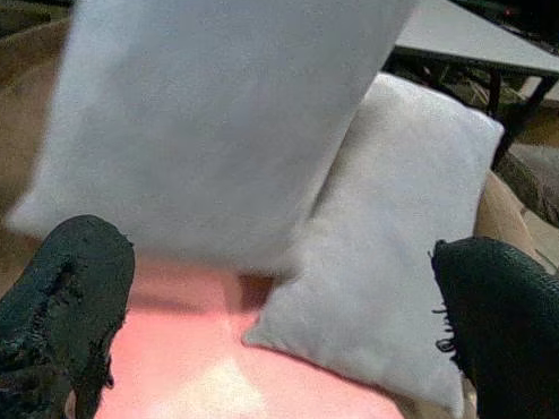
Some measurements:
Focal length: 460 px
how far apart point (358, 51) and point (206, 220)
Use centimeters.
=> Roughly 20.4 centimeters.
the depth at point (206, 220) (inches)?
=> Roughly 17.4 inches.
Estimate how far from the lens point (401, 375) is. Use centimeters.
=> Roughly 51.0 centimeters.
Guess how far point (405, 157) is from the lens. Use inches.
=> Roughly 22.1 inches.
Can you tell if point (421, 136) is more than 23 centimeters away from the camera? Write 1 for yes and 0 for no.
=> 1
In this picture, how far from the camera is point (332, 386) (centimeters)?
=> Roughly 51.2 centimeters.
